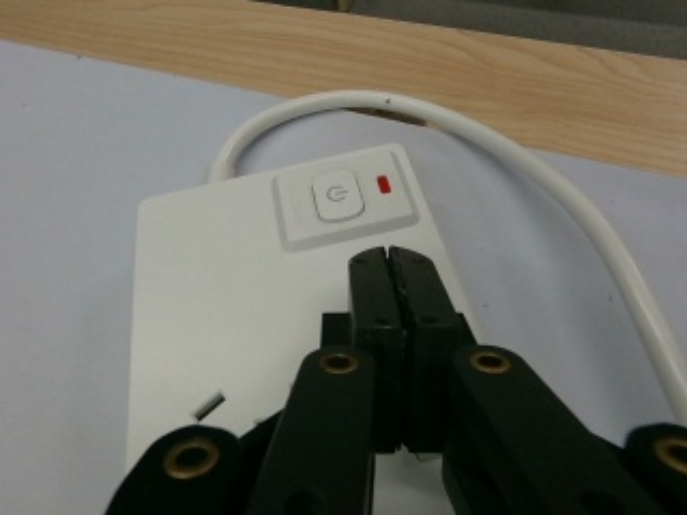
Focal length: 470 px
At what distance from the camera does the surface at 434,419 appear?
7.7 cm
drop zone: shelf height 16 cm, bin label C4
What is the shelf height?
16 cm
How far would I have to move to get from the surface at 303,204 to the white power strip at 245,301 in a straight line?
3.2 cm
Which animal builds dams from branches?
The beaver
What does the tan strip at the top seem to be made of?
Wood or wood-look laminate
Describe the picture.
A closed black gripper is held over a white power strip with a switch and a thick cord, lying on a pale surface with a wood-look strip behind it.
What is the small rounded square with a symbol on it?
It is a power button.
